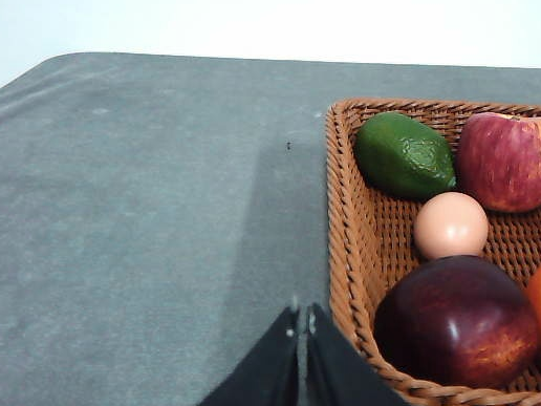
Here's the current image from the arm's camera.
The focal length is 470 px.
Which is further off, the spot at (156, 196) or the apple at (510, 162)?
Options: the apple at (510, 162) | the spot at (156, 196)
the spot at (156, 196)
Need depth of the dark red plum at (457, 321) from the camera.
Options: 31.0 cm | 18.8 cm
18.8 cm
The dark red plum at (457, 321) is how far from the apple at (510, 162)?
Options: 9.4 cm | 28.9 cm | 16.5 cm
16.5 cm
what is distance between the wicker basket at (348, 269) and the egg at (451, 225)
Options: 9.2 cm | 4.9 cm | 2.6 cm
9.2 cm
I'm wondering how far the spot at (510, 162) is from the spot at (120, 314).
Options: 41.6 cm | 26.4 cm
26.4 cm
